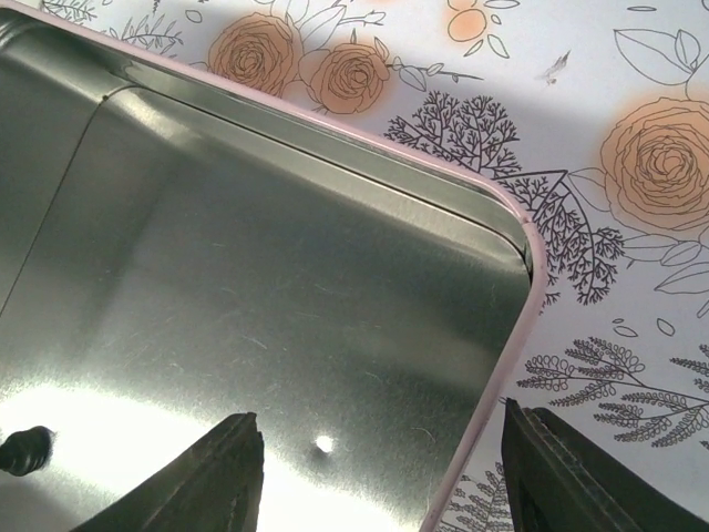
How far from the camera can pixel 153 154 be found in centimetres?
18.7

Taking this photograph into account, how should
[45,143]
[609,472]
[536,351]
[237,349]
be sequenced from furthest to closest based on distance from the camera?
[45,143]
[237,349]
[536,351]
[609,472]

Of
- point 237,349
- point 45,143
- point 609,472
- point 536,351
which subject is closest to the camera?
point 609,472

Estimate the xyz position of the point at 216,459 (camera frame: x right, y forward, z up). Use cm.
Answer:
(-2.1, 7.4, -3.0)

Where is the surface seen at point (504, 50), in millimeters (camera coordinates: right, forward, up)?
(48, 150, 69)

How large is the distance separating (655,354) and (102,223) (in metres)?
0.196

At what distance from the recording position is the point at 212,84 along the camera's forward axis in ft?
0.394

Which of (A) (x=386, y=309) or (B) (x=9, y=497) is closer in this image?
(A) (x=386, y=309)

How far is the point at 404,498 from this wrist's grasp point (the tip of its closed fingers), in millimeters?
57

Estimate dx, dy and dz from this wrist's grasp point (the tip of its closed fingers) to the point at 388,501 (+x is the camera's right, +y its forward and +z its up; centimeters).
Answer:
(0.3, 4.6, -3.6)

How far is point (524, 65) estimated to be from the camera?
14.7 centimetres

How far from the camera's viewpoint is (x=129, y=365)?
176 millimetres

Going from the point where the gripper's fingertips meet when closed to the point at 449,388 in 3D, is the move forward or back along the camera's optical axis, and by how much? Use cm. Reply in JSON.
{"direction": "forward", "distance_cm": 4.5}

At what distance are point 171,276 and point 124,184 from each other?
0.044m

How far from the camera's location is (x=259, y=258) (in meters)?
0.165

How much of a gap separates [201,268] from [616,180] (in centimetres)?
13.9

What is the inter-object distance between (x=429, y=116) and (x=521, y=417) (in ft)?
0.334

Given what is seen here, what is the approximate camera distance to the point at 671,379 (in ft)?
0.403

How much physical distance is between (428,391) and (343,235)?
2.21 inches

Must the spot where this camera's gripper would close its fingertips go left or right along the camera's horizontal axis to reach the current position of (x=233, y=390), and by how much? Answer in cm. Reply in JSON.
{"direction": "left", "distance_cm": 4.8}

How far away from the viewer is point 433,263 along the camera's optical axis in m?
0.146

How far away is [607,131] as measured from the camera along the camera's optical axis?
13.7 cm

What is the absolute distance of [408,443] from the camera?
14.1 cm

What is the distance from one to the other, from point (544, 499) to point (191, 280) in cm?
13.5

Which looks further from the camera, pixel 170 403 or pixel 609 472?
pixel 170 403

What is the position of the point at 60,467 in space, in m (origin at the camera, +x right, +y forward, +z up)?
(-0.108, 0.180, -0.074)

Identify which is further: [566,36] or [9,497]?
[9,497]
